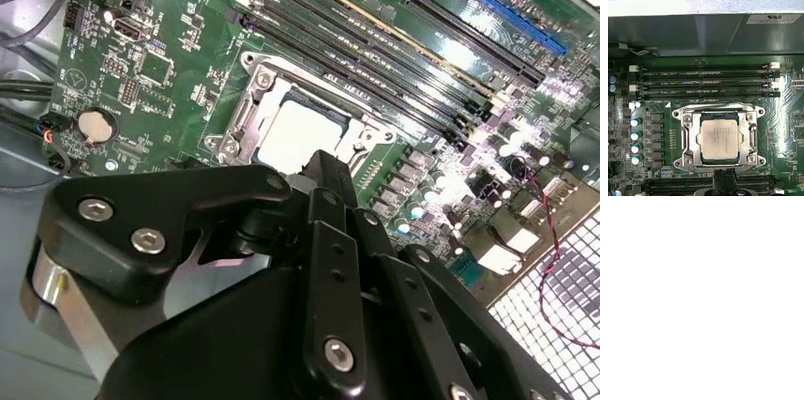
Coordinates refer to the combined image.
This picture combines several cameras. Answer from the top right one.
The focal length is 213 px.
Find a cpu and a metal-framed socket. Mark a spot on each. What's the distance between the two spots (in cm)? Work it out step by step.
Cpu: pixel (720, 136), depth ≈ 23.0 cm
Metal-framed socket: pixel (685, 148), depth ≈ 23.3 cm
Gap in the image plane ≈ 4.0 cm
Depth gap = 23.3 - 23.0 = 0.3 cm
Total distance = √(gap in the image plane² + depth gap²) = √(4.0² + 0.3²) = 4.0 cm
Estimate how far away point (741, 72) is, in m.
0.24
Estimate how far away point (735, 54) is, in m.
0.23
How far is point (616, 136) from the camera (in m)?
0.24
